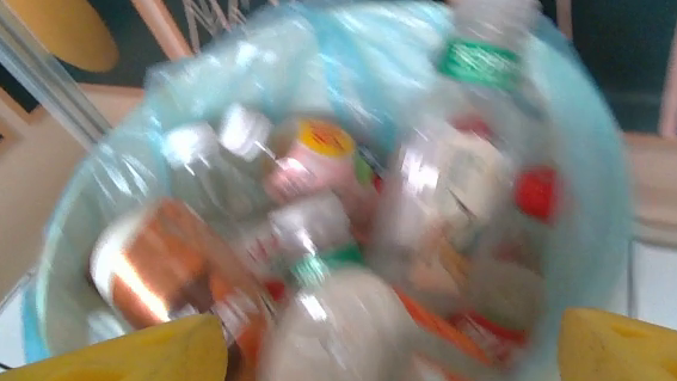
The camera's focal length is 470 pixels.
[request] Would a 7 cm advance along the gripper axis move the fingertips beyond the level of the plastic bottle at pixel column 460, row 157?
[reply] No
[request] To line up with the plastic bottle, does the gripper go right or left?
[reply] Right
[request] Assuming the green label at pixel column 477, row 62 stays put, should the plastic bottle be carried down or up in the picture to reach it?
[reply] Up
[request] In the camera image, which side of the gripper is the green label on: left or right?
[reply] Right
